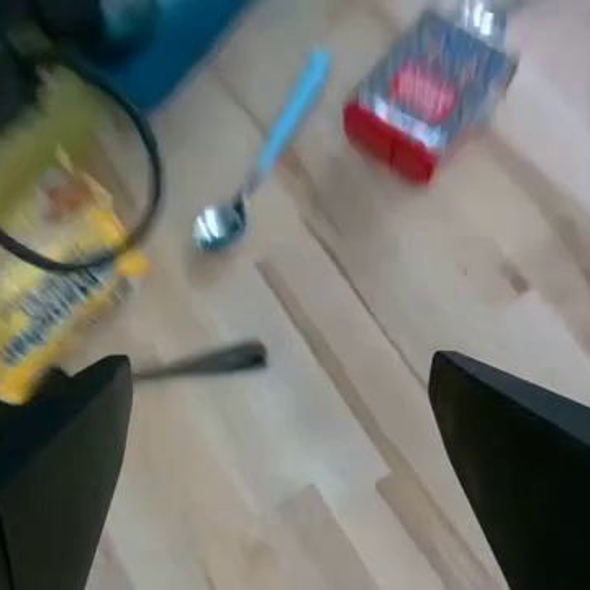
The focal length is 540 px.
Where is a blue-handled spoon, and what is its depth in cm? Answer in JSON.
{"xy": [220, 226], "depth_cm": 35.3}
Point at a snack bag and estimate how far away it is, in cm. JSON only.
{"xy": [20, 310], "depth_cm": 33.8}
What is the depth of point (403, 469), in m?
0.317
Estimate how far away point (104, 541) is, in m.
0.349
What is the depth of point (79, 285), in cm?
33.3
